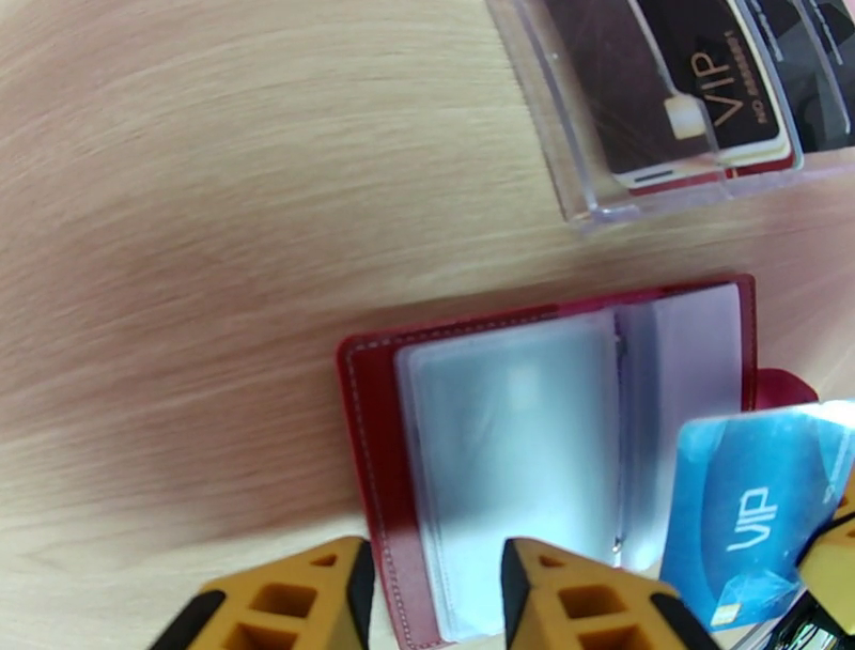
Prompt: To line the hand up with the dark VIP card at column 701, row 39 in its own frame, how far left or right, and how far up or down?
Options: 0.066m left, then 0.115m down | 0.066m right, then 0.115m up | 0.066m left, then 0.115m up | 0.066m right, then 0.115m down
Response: 0.066m right, then 0.115m up

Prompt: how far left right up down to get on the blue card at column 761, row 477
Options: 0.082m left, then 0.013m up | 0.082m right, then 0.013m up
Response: 0.082m right, then 0.013m up

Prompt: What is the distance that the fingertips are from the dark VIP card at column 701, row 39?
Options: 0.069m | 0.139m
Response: 0.139m

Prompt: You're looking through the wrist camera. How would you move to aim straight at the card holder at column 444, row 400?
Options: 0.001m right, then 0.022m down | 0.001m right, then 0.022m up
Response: 0.001m right, then 0.022m up

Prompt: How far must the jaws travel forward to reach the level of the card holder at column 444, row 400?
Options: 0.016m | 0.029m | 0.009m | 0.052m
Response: 0.029m

